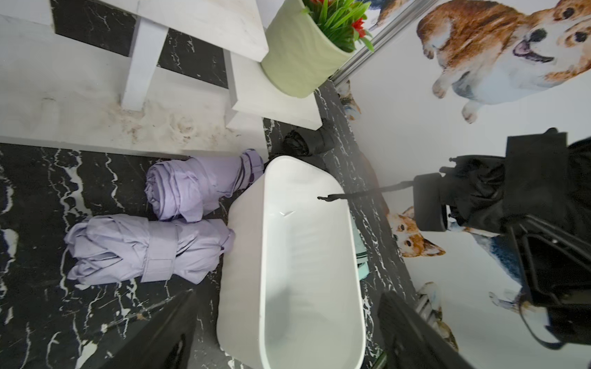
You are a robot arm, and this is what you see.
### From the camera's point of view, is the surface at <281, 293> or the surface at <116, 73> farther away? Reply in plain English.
Between the surface at <116, 73> and the surface at <281, 293>, the object deeper in the scene is the surface at <281, 293>.

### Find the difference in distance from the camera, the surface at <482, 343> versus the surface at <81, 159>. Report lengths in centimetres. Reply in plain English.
Measured from the camera, the surface at <482, 343> sits behind the surface at <81, 159> by 35.2 cm.

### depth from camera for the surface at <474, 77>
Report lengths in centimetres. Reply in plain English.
Relative to the camera, the surface at <474, 77> sits at a depth of 57.8 cm.

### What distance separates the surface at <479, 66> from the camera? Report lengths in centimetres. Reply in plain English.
The scene depth at the surface at <479, 66> is 56.8 cm.

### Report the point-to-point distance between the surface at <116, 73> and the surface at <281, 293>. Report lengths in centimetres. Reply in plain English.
The distance of the surface at <116, 73> from the surface at <281, 293> is about 40.5 cm.

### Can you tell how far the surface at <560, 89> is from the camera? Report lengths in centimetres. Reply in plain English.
The camera is separated from the surface at <560, 89> by 48.5 cm.

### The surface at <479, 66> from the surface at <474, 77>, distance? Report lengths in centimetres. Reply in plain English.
The straight-line distance between the surface at <479, 66> and the surface at <474, 77> is 2.5 cm.

